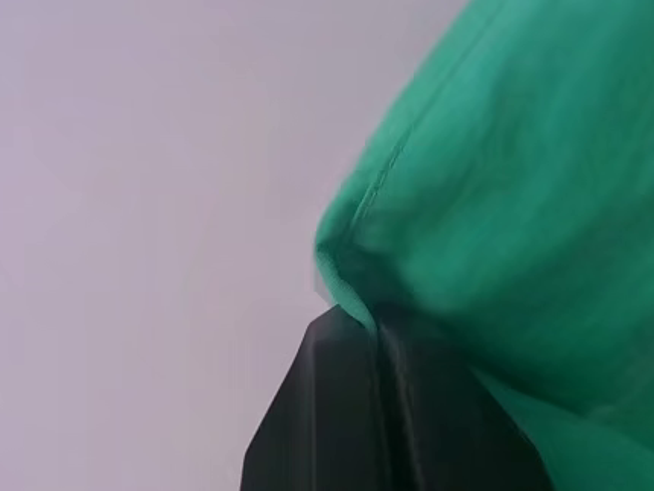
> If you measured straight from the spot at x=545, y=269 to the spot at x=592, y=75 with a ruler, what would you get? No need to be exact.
3cm.
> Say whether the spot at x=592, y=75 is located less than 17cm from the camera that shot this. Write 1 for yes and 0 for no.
1
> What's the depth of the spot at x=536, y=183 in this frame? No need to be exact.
9cm.
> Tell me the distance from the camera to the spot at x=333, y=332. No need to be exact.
8cm.
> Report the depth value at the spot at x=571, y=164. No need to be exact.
8cm.
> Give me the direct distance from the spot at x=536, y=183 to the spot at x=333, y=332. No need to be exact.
4cm.
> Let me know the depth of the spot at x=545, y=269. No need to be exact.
9cm.
